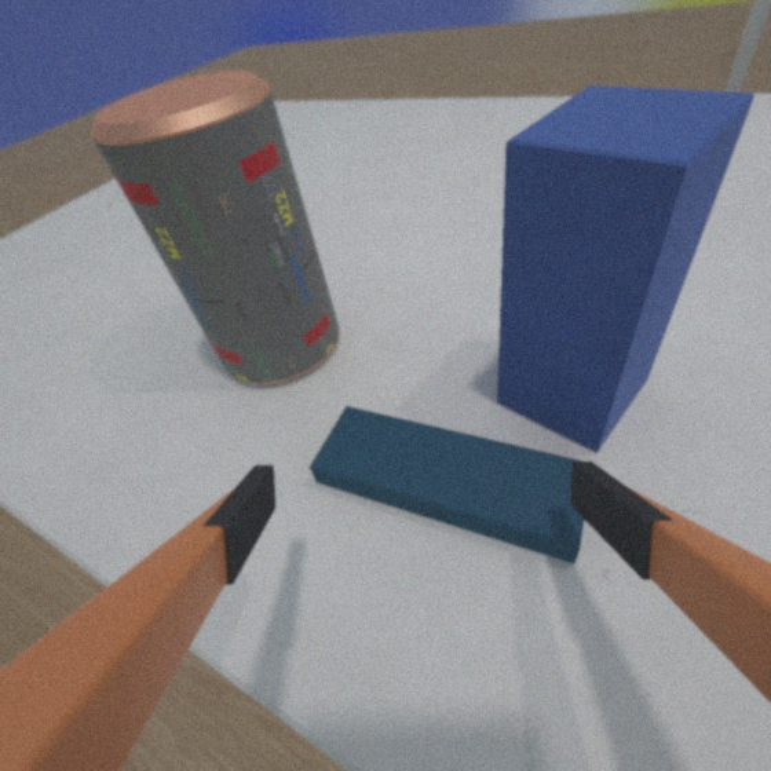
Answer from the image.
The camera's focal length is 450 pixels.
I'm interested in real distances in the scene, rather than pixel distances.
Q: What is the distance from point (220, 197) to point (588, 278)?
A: 0.126 meters
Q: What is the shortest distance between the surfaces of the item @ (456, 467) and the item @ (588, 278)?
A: 0.013 meters
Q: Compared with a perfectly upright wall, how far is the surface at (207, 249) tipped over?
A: 0 deg
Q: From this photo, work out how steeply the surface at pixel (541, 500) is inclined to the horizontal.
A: 0 deg
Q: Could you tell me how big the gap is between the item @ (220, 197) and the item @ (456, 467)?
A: 0.040 meters
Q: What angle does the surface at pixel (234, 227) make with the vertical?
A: 0 deg
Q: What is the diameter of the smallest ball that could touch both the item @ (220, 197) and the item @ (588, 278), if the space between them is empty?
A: 0.088 meters
